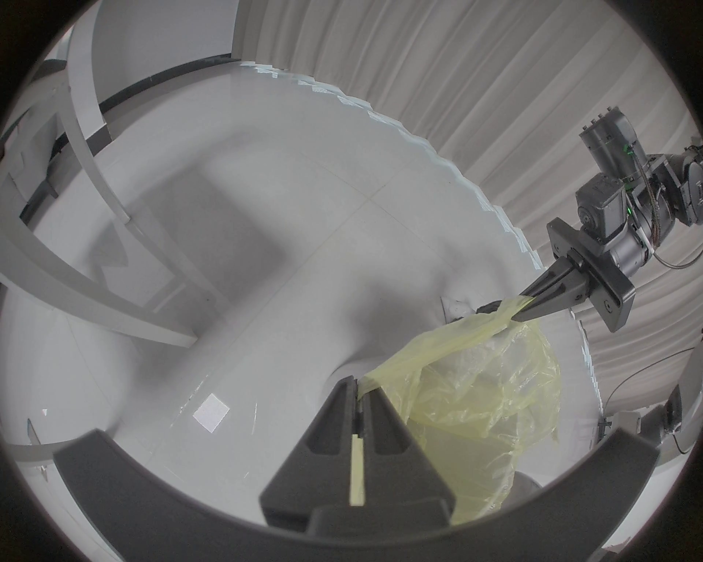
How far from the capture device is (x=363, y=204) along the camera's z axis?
1.720 ft

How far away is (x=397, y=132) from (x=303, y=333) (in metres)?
1.092

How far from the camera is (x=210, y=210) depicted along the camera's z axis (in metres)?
0.367

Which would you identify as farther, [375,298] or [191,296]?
[375,298]

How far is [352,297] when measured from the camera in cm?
40.7

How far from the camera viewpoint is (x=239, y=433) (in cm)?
24.2

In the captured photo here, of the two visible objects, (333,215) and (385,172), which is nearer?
(333,215)

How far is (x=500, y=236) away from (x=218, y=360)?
1163 millimetres

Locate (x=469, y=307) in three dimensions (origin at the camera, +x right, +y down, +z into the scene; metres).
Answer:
(0.365, 0.078, 0.522)

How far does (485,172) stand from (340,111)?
2.723 ft

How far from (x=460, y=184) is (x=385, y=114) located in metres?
0.572

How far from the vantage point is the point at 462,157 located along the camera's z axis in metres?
0.820

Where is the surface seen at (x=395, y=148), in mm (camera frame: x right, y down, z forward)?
(206, -615, 745)

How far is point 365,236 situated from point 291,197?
217 mm

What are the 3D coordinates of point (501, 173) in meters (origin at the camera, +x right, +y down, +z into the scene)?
(0.793, -0.575, 0.748)

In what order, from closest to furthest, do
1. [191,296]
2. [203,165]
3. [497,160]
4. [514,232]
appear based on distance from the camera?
[191,296] → [203,165] → [497,160] → [514,232]

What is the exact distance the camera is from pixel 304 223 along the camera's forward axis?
1.433 ft

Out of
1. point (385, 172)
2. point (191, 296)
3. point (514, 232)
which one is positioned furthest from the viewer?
point (514, 232)

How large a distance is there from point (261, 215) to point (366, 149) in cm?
52.2

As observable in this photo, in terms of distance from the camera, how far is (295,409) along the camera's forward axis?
0.290 m

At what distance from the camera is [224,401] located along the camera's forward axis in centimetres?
25.5

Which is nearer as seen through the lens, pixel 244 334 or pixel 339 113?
pixel 244 334

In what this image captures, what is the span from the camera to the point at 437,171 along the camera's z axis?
0.791 meters
